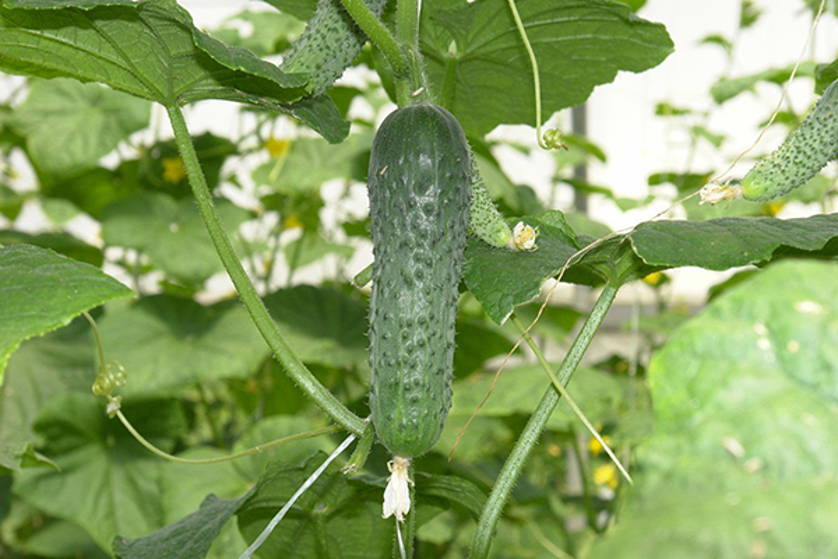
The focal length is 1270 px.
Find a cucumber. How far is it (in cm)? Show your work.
Pixel: (416, 271)
Edge pixels: (408, 456), (422, 104)
Size in the image = √((422 − 408)² + (456 − 104)²) = 352 px
Actual size ≈ 12.2 cm
Distance = focal length × actual size ÷ size in the image = 1270 × 12.2 ÷ 352 = 44.0 cm
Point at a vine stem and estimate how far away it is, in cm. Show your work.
Pixel: (250, 289)
Edge pixels: (166, 108), (356, 435)
Size in the image = √((356 − 166)² + (435 − 108)²) = 378 px
Actual size ≈ 13.8 cm
Distance = focal length × actual size ÷ size in the image = 1270 × 13.8 ÷ 378 = 46.4 cm
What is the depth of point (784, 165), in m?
0.456
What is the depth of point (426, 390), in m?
0.434
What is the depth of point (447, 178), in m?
0.444
